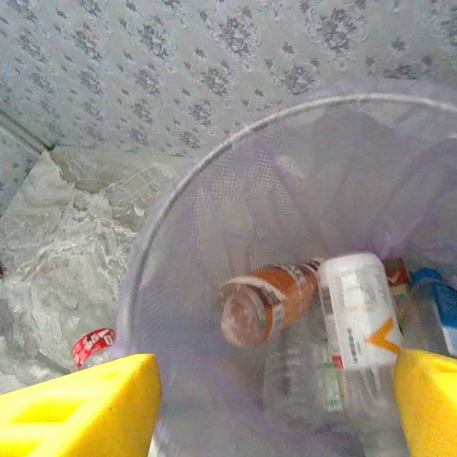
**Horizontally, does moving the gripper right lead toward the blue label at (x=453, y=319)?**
yes

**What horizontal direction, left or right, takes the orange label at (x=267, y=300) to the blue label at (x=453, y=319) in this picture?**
right

